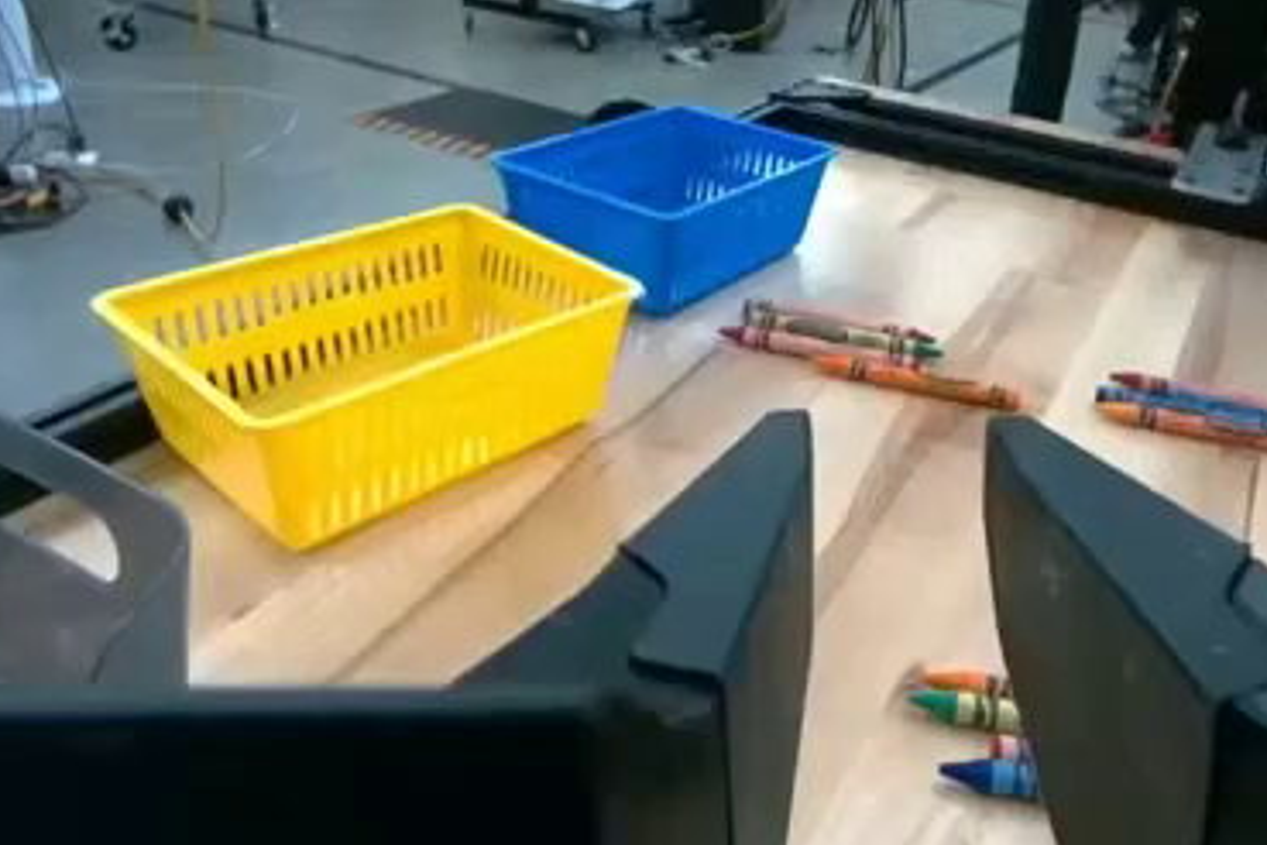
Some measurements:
Confirm or deny: the yellow bin near (430, 372) is wider than 3 in. Return a boolean. true
What is the distance between the camera and the orange crayon near (849, 365) (inches)? 19.2 in
Looking at this photo, what's the depth of the yellow bin near (430, 372) (inches)? 13.7 in
